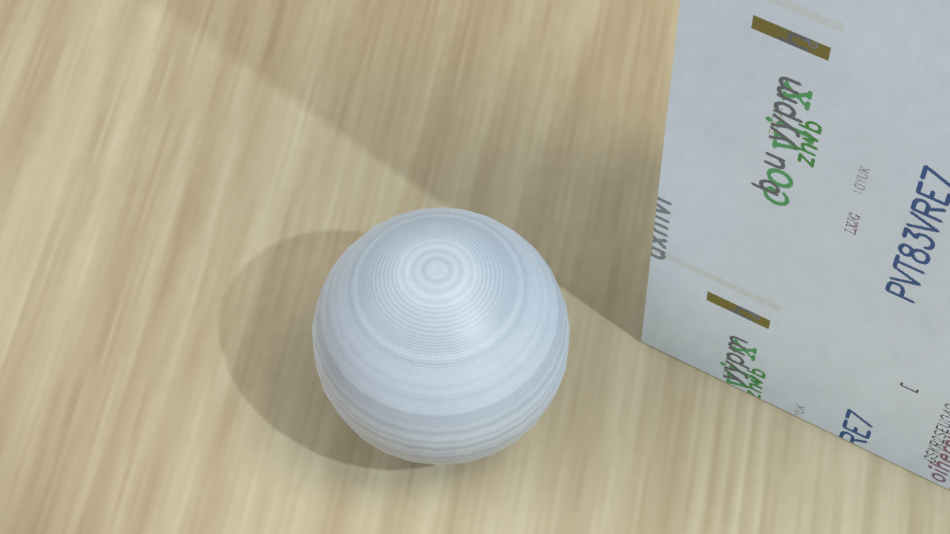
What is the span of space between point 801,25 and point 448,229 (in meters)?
0.104

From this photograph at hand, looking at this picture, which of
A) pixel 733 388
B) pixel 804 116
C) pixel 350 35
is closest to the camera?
pixel 804 116

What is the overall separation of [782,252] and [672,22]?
0.128m

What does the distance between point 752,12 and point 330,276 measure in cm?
12.3

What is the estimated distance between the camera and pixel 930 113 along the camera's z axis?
35.4 cm

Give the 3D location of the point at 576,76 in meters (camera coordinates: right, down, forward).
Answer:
(0.026, -0.049, 0.517)

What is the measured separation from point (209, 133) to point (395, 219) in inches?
3.51

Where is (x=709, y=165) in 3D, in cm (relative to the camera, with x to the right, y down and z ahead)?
(4.7, -2.0, 40.3)

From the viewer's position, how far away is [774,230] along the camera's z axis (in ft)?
1.341

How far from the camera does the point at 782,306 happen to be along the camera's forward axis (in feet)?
1.411

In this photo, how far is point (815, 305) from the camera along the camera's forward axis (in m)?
0.423

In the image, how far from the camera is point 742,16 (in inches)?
14.19

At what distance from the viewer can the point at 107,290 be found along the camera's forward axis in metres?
0.486

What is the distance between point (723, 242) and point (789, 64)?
6.6cm

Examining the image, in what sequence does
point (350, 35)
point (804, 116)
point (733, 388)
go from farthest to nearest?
point (350, 35) → point (733, 388) → point (804, 116)

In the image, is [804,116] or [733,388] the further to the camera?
[733,388]

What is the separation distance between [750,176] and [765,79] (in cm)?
3.2

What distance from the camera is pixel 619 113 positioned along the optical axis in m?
0.510

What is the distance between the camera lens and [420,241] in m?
0.426

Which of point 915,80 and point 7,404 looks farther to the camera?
point 7,404

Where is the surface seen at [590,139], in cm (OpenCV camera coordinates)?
(2.9, -3.2, 50.6)

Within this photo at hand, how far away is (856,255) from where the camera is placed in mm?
400

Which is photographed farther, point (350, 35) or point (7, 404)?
point (350, 35)
